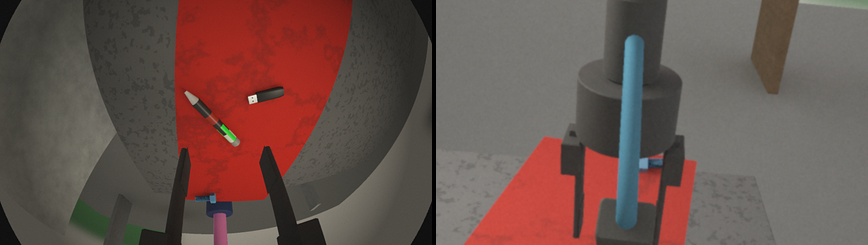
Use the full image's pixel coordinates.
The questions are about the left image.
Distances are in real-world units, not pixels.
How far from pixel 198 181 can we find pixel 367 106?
1.477 ft

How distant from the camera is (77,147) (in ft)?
1.13

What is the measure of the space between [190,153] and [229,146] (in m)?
0.07

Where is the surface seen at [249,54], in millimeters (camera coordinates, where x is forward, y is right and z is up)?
(157, 41, 83)

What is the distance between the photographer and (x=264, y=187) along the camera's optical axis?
1.125ft

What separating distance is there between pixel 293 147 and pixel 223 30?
0.24m

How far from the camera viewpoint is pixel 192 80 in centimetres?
17.6

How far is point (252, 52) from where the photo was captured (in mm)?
156

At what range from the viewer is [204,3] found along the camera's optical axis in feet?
0.40

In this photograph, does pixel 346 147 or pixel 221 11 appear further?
pixel 346 147

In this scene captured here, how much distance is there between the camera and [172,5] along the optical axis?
0.12 m

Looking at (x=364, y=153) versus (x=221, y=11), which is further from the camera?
(x=364, y=153)

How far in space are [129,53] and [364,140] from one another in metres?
0.60

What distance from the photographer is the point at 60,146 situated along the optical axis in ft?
0.85

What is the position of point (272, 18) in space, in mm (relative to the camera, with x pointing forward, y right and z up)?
(129, 68, 123)

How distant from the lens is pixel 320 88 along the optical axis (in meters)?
0.18

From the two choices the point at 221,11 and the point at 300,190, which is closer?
the point at 221,11
